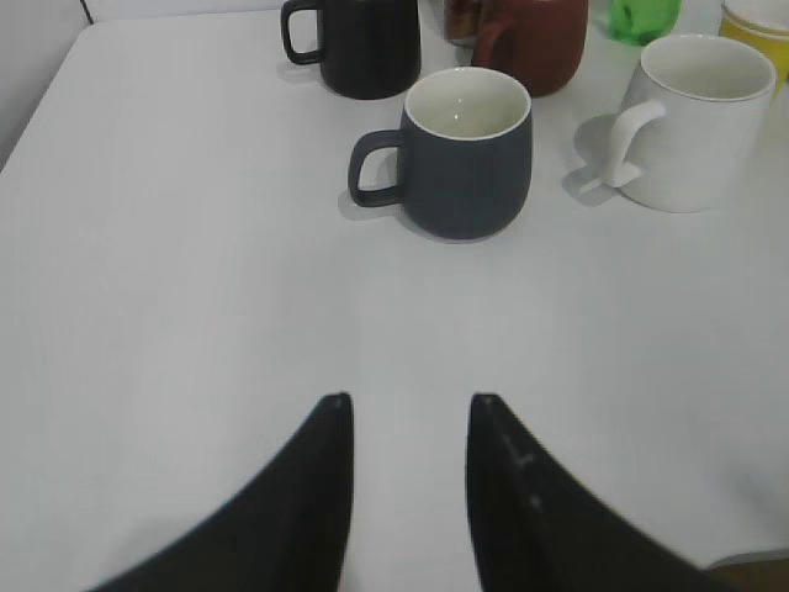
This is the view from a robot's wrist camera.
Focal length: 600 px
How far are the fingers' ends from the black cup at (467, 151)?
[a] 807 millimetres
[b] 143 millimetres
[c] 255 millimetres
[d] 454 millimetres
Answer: [c]
